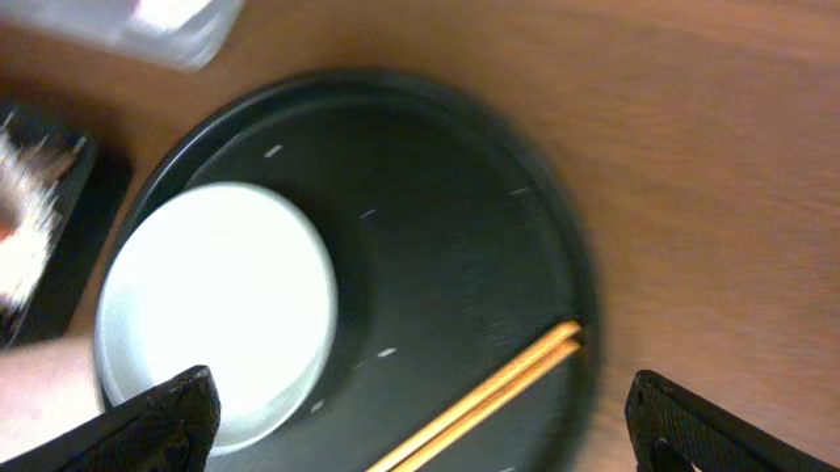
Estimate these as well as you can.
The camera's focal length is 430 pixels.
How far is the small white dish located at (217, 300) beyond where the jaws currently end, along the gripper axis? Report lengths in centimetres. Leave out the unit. 20.2
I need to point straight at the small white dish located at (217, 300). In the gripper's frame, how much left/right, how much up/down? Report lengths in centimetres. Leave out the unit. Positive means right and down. [-15.4, 11.1]
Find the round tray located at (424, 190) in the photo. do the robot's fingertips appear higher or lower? lower
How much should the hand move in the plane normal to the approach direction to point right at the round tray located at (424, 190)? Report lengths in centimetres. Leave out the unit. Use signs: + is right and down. [0.4, 2.8]
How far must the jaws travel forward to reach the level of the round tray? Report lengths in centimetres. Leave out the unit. 22.3
